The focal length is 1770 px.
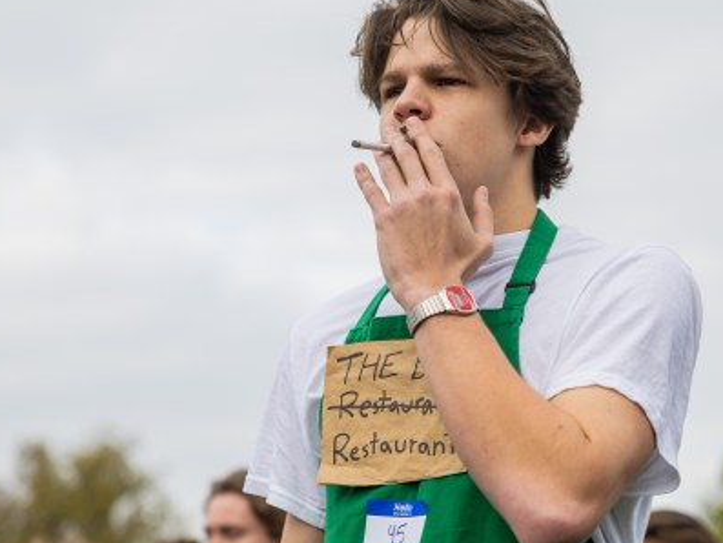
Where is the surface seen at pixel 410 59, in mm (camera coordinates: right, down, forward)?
(95, -409, 3419)

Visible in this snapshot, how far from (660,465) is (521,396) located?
1.11 ft

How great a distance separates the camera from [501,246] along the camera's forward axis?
3398mm

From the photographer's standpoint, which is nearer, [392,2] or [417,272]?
[417,272]

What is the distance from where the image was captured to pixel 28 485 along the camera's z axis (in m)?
56.7

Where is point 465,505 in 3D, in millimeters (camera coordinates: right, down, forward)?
(179, 403, 3038)

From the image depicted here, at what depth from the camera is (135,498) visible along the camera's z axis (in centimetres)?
5601

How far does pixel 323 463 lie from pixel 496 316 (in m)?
0.43

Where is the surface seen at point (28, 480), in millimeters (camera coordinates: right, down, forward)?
(-10658, 6671, 56744)

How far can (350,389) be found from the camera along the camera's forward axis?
3338mm

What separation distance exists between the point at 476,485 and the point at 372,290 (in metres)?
0.68

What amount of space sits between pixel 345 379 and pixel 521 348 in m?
0.37

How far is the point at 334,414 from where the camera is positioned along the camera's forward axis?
10.9 ft

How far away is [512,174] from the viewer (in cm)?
346

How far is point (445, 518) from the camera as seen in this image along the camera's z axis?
3047mm

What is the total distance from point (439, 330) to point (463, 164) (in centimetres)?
41

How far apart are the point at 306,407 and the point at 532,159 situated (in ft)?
2.24

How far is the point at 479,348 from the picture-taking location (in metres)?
2.99

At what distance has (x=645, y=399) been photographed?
9.89 ft
